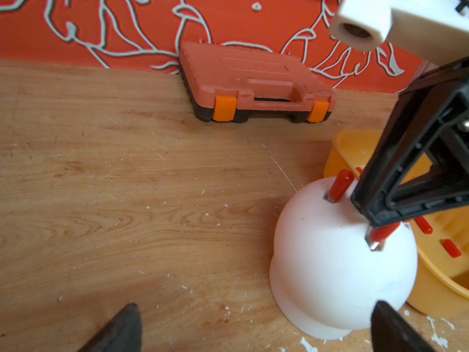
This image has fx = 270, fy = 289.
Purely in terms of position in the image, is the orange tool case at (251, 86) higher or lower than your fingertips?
Higher.
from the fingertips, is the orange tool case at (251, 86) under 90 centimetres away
Yes.
